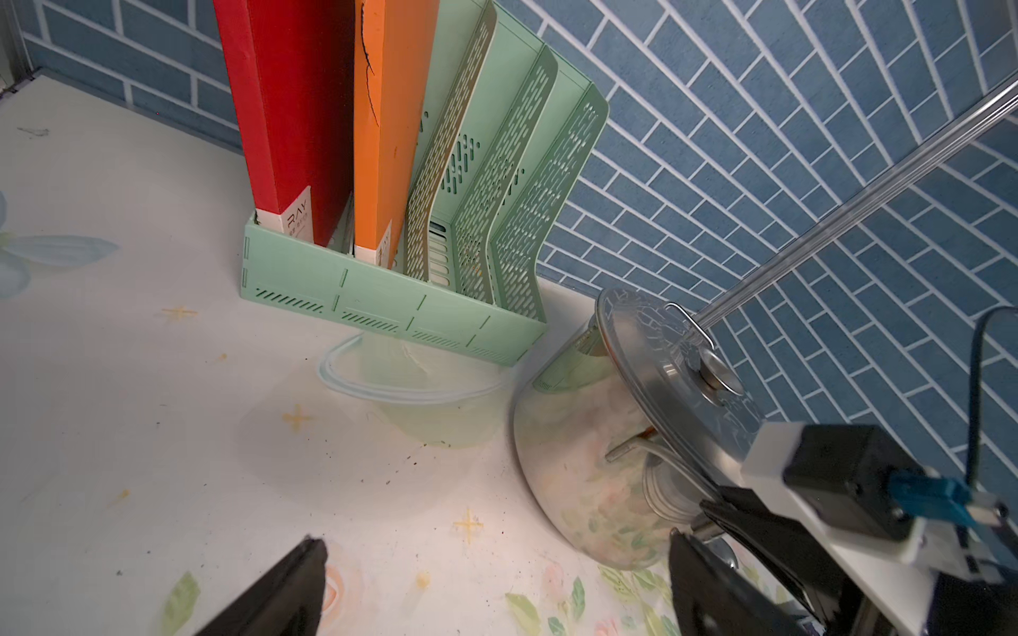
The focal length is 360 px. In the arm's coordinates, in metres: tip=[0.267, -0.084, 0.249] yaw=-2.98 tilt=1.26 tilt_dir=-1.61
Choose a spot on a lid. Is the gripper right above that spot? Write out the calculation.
Lid: at (698, 405)
Where the gripper would land: (312, 631)
Gap right in the image ≈ 0.215 m
Gap up in the image ≈ 0.130 m
Image right, in the arm's axes = (cos(yaw), sin(yaw)) = (cos(-2.98), sin(-2.98)) = (-0.987, -0.161)
Image up, in the arm's axes = (-sin(yaw), cos(yaw)) = (0.161, -0.987)
Move = gap right × image right + gap up × image up = 0.215 × (-0.987, -0.161) + 0.130 × (0.161, -0.987) = (-0.191, -0.163) m
Target = tip + move = (0.267, -0.084) + (-0.191, -0.163) = (0.076, -0.247) m
Distance to move = √((-0.191)² + (-0.163)²) = 0.251 m
Lined up (within 0.02 m)? 0.251 ≥ 0.02, so no
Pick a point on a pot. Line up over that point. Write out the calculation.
Pot: at (638, 418)
Where the gripper would land: (312, 631)
Gap right in the image ≈ 0.179 m
Gap up in the image ≈ 0.125 m
Image right, in the arm's axes = (cos(yaw), sin(yaw)) = (cos(-2.98), sin(-2.98)) = (-0.987, -0.161)
Image up, in the arm's axes = (-sin(yaw), cos(yaw)) = (0.161, -0.987)
Move = gap right × image right + gap up × image up = 0.179 × (-0.987, -0.161) + 0.125 × (0.161, -0.987) = (-0.157, -0.152) m
Target = tip + move = (0.267, -0.084) + (-0.157, -0.152) = (0.110, -0.236) m
Distance to move = √((-0.157)² + (-0.152)²) = 0.219 m
Already lined up (within 0.02 m)? 0.219 ≥ 0.02, so no
